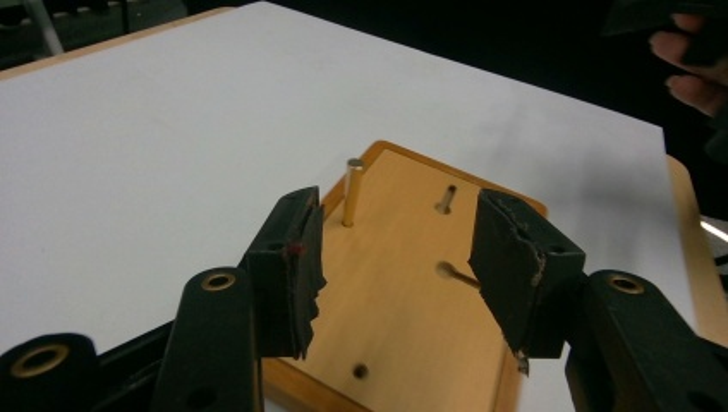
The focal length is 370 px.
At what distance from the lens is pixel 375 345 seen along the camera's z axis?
0.153 metres

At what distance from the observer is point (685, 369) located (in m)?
0.050

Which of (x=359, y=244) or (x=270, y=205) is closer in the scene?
(x=359, y=244)

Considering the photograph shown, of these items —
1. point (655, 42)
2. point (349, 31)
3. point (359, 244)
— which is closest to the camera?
point (359, 244)

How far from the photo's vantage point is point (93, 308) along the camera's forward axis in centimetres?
17.0

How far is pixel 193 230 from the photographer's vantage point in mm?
210

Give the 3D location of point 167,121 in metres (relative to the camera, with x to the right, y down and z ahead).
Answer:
(-0.149, -0.065, 0.280)

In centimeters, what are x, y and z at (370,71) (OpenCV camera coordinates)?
(0.6, -14.1, 38.8)

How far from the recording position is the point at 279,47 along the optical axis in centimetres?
40.2

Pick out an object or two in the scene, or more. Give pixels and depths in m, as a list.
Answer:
- upright wooden peg (351, 191): 0.183 m
- board (404, 301): 0.171 m

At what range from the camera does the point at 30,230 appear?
19.6 centimetres

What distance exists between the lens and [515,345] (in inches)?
3.12

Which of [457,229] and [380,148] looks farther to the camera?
[380,148]

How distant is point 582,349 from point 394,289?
10.9cm

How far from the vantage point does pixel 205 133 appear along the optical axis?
0.906 feet

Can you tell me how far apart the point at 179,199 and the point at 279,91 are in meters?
0.150

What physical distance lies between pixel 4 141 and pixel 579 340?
0.332 m

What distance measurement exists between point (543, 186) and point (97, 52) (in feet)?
1.355
